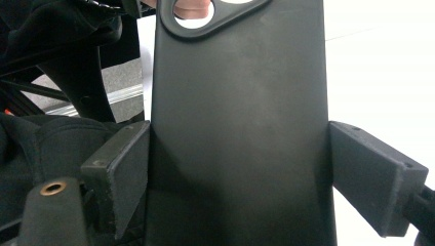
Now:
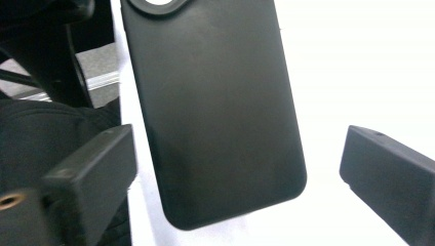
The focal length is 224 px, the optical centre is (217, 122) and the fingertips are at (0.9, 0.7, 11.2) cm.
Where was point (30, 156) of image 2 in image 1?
[66, 168]
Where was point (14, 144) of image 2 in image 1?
[54, 157]
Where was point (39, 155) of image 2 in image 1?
[73, 167]
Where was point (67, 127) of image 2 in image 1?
[96, 141]
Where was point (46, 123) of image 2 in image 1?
[80, 137]
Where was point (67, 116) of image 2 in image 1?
[96, 131]
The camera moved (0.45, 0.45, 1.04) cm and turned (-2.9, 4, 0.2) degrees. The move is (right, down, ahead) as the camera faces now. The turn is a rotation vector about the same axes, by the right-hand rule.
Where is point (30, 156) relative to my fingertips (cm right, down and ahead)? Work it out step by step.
Match in image 1: (66, 168)
Lens distortion: small
With the camera's turn undone = (66, 168) rotated by (2.9, -4, -0.2) degrees = (44, 159)
Shift in x = 44 − 30 = 14 px
Pixels from centre = 44 − 217 = -173 px
Depth = (focal length × move right − pixels from centre × move ahead) ÷ shift = (224 × 0.45 − (-173) × 1.04) ÷ 14 = (100.8 − (-179.92)) ÷ 14 = 280.72 ÷ 14 = 20.1 cm
Right of the camera ≈ -17.0 cm
Down from the camera ≈ 3.1 cm
Offset = (right, down, depth) − fingertips = (-17.0, 3.1, 20.1) − (0.9, 0.7, 11.2) = (-17.9, 2.4, 8.9) cm
If I closed now, would that point be between the fingertips? no
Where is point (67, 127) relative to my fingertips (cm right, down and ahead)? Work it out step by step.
Match in image 1: (96, 141)
Lens distortion: small
With the camera's turn undone = (96, 141) rotated by (2.9, -4, -0.2) degrees = (75, 131)
Shift in x = 75 − 67 = 8 px, too small to triangulate
Estimated depth ≈ 24.0 cm
Right of the camera = (x − centre x) × depth ÷ focal length = (67 − 217) × 24.0 ÷ 224 = -16.1 cm
Down from the camera = (y − centre y) × depth ÷ focal length = (127 − 122) × 24.0 ÷ 224 = 0.5 cm
Offset = (right, down, depth) − fingertips = (-16.1, 0.5, 24.0) − (0.9, 0.7, 11.2) = (-17.0, -0.2, 12.8) cm
If I closed now, would that point be between the fingertips? no
